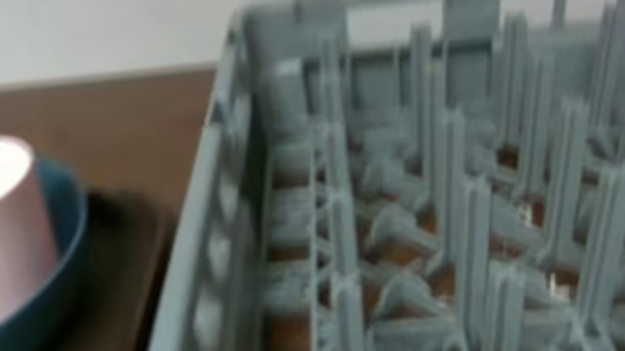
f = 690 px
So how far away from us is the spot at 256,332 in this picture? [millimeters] approx. 313 mm
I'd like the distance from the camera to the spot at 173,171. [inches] approx. 18.8 in
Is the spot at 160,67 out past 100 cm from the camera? no
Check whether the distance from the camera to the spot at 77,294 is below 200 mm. no
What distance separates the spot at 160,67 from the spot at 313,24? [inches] approx. 8.9 in
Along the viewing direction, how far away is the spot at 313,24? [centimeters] approx. 44.6 cm
